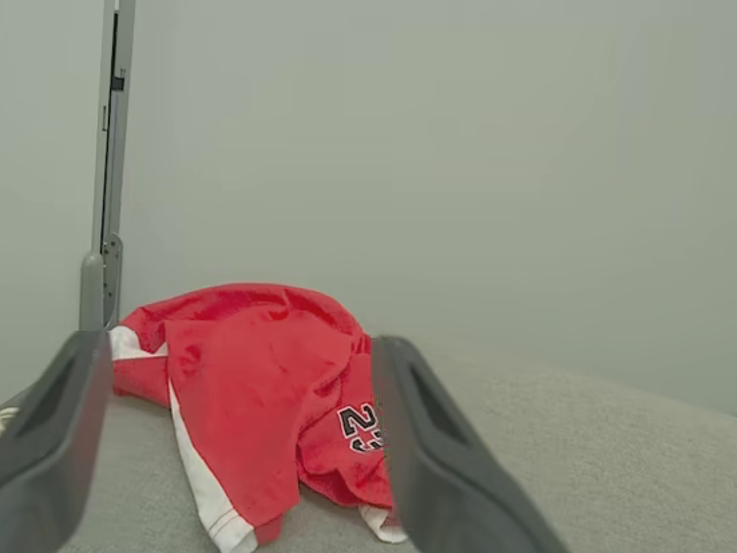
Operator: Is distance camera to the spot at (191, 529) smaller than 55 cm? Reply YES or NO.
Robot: YES
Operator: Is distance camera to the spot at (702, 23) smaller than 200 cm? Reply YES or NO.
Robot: YES
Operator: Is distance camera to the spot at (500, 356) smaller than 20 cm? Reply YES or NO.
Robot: NO
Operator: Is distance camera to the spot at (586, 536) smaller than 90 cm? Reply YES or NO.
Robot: YES
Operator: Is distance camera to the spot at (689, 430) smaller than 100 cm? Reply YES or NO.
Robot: YES
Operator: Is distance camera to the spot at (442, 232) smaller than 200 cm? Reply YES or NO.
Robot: YES
